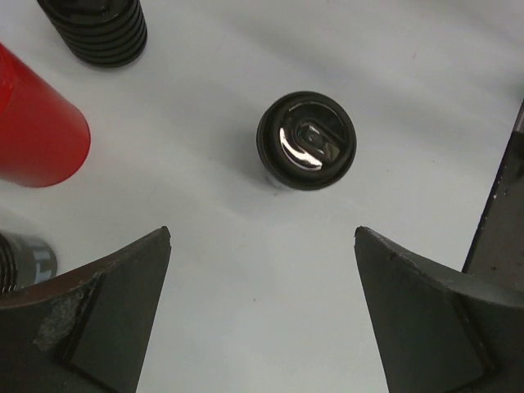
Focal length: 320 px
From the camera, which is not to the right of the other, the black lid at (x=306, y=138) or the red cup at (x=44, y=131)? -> the red cup
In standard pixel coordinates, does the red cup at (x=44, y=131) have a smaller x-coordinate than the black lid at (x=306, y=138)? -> yes
